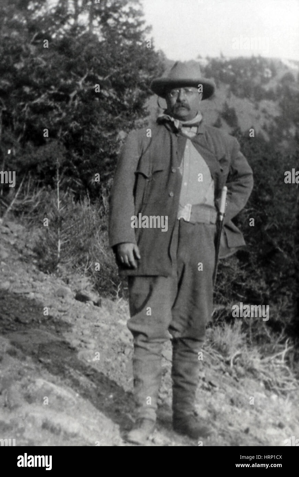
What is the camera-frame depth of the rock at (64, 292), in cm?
878.9
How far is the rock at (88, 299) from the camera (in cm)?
865.6
